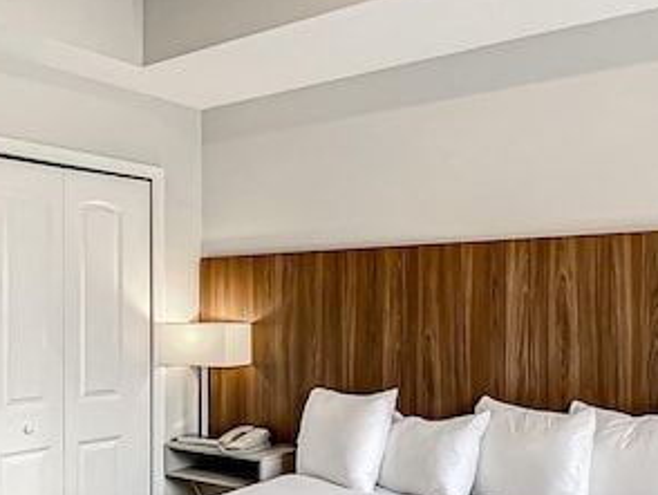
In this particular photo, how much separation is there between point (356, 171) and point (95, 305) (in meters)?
1.41

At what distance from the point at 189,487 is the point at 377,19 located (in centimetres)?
259

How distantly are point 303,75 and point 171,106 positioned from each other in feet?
3.01

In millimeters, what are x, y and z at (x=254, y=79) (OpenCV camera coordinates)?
(-346, -778, 3676)

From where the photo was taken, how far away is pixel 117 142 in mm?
3892

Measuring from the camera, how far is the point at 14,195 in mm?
3436

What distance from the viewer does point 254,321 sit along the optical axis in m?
3.95

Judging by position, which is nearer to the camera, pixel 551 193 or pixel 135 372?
pixel 551 193

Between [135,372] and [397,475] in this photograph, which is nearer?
[397,475]

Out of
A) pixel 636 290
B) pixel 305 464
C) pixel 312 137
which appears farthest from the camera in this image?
pixel 312 137

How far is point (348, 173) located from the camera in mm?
3699

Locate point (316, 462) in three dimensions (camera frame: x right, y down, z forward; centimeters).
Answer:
(-5, 91, 317)

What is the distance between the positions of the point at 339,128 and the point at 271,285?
2.78 ft

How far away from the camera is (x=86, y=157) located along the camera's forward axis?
12.2 feet

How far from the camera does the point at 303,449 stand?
325 cm

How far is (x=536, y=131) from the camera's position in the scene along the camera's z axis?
3100 millimetres

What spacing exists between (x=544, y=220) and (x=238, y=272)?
1689 mm

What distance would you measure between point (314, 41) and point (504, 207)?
1029mm

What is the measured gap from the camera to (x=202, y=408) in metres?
4.16

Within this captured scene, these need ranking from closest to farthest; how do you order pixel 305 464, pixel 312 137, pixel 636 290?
pixel 636 290, pixel 305 464, pixel 312 137

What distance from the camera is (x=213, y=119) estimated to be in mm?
4279

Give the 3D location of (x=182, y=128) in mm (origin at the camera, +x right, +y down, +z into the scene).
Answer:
(-785, -630, 4231)
